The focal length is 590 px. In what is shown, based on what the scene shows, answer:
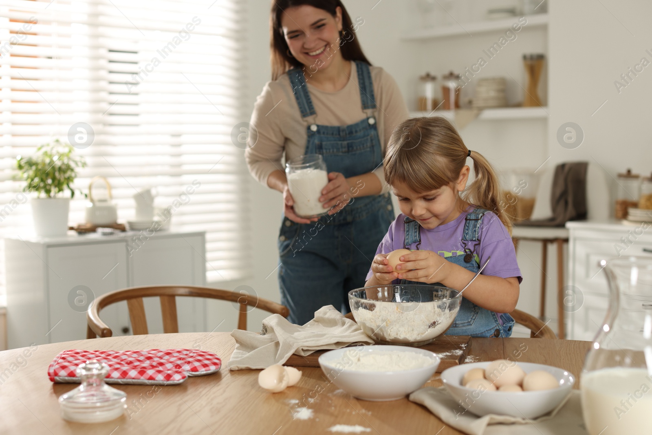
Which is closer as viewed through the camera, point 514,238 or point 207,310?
point 514,238

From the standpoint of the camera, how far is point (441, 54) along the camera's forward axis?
407 cm

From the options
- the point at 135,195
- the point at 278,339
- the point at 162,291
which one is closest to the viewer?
the point at 278,339

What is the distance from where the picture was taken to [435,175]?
1.25 metres

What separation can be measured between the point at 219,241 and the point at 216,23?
1.15 m

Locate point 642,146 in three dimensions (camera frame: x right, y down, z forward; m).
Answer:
(1.70, -0.38, 3.19)

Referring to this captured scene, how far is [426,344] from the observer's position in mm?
1062

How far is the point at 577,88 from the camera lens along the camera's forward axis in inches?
132

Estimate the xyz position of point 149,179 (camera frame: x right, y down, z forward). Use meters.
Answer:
(-0.88, -0.19, 2.97)

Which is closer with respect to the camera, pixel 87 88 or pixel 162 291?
pixel 162 291

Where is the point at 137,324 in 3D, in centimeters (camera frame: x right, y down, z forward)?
(-50, 29, 159)

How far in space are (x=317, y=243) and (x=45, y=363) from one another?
903 mm

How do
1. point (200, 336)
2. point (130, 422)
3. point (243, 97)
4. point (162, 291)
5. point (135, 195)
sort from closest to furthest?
1. point (130, 422)
2. point (200, 336)
3. point (162, 291)
4. point (135, 195)
5. point (243, 97)

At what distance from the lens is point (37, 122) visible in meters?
2.63

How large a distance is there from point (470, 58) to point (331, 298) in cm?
265

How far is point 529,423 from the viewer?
73 cm

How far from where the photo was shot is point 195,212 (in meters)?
3.12

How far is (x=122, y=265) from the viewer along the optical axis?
2.52 m

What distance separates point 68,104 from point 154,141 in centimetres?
43

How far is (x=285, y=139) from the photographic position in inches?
76.7

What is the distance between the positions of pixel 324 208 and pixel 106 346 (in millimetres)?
770

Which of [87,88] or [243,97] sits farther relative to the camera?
[243,97]

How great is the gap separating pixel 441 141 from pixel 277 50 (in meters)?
0.84
